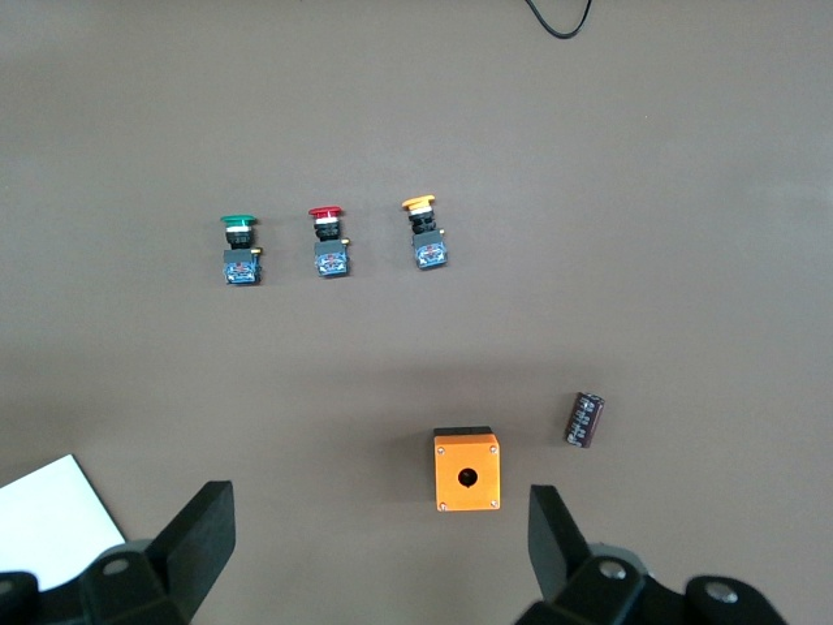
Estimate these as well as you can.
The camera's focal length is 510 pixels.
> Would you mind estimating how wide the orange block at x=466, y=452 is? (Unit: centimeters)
7.0
